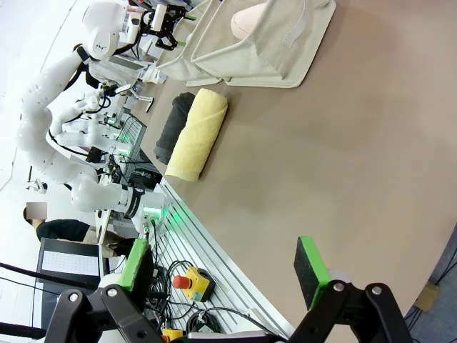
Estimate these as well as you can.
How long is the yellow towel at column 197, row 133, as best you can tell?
8.2 in
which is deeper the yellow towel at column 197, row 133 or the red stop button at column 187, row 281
the red stop button
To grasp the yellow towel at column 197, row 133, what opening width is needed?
3.2 in
